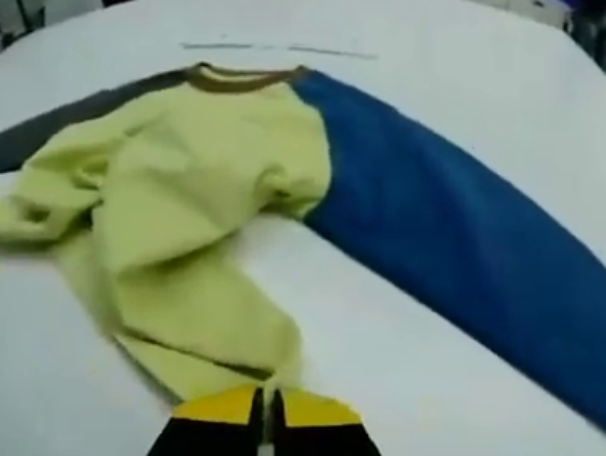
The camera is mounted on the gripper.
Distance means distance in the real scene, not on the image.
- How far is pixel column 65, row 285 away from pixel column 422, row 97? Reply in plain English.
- The distance from pixel column 65, row 285 to pixel column 422, row 97 is 330 millimetres.
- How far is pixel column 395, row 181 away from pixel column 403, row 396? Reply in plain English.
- The distance from pixel column 395, row 181 to pixel column 403, row 396 is 130 millimetres.
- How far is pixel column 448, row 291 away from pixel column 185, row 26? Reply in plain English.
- The distance from pixel column 448, row 291 to pixel column 185, row 26 is 626 millimetres.
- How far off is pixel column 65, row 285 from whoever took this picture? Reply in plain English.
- From the lens, pixel column 65, row 285 is about 171 millimetres away.
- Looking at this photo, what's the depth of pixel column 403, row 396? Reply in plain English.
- Looking through the camera, pixel column 403, row 396 is about 132 millimetres away.
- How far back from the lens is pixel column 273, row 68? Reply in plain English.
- The scene depth at pixel column 273, row 68 is 354 millimetres.
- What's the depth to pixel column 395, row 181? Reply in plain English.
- Judging by eye, pixel column 395, row 181 is 213 millimetres from the camera.
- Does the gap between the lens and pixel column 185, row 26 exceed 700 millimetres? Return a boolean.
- false
